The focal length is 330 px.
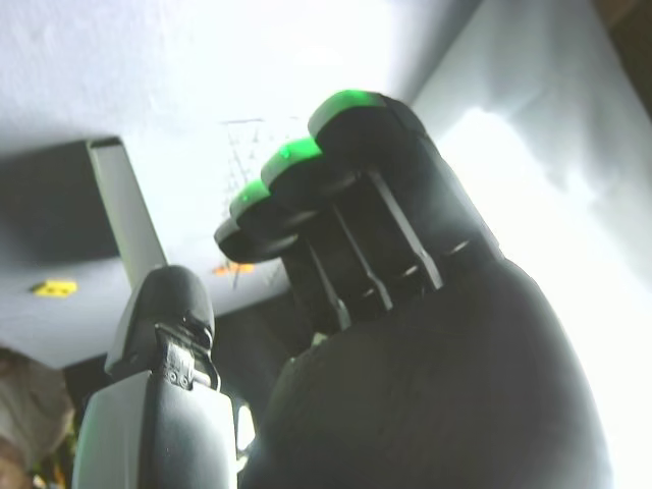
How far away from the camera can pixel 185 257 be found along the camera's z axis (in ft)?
1.816

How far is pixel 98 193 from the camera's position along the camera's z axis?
0.334 meters

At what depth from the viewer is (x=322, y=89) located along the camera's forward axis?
0.355 m
